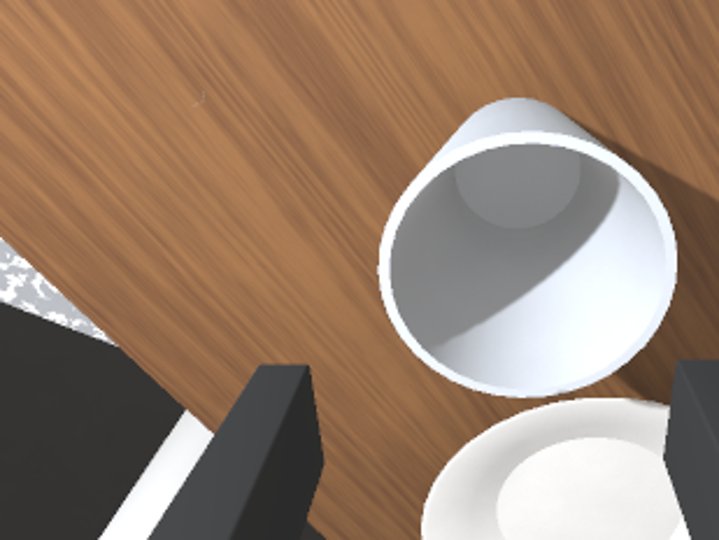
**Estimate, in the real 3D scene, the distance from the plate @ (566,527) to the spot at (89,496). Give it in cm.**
154.5

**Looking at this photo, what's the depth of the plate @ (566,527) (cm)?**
33.3

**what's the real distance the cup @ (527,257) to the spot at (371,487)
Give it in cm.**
16.9

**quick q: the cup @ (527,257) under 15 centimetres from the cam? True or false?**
false

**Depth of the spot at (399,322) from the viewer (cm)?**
18.4

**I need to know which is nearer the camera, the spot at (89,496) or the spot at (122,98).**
spot at (122,98)

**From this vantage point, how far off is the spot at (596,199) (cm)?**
22.3

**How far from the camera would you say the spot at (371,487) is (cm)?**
34.8

